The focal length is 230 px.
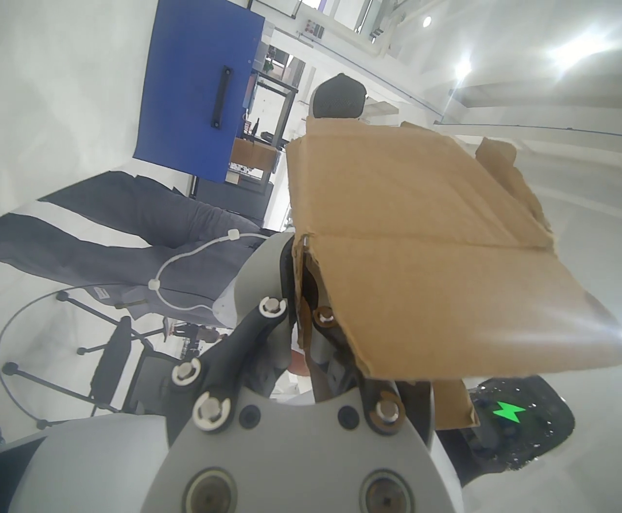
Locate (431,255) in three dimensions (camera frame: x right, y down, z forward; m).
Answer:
(0.045, 0.000, 0.081)

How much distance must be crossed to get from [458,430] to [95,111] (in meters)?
0.809

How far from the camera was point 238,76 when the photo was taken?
0.544 meters

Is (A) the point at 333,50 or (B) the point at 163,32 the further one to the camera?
(A) the point at 333,50

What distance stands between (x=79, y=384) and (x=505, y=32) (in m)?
7.775

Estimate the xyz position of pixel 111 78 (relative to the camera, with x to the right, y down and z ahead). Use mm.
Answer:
(-291, -271, 326)

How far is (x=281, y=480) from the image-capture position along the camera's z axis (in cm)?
5.3

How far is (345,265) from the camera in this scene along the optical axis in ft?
0.262

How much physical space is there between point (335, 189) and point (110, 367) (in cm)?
163.1

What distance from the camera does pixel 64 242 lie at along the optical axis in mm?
670

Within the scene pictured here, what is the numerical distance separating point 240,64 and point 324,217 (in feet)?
2.132

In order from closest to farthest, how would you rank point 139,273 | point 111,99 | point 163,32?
point 111,99 → point 163,32 → point 139,273

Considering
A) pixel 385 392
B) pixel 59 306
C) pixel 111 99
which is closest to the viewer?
pixel 385 392

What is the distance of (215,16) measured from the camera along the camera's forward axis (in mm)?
481

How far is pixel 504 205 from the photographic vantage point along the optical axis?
0.292ft

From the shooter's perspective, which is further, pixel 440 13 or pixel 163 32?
pixel 440 13

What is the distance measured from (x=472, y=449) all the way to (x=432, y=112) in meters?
7.719

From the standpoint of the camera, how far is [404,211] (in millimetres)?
89

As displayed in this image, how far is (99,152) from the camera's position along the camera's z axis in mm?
354

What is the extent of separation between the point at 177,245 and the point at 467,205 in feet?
2.917

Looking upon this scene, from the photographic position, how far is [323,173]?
0.095m

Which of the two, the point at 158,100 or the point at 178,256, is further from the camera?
the point at 178,256

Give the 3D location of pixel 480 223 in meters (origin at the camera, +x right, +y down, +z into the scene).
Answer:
(0.068, -0.013, 0.087)
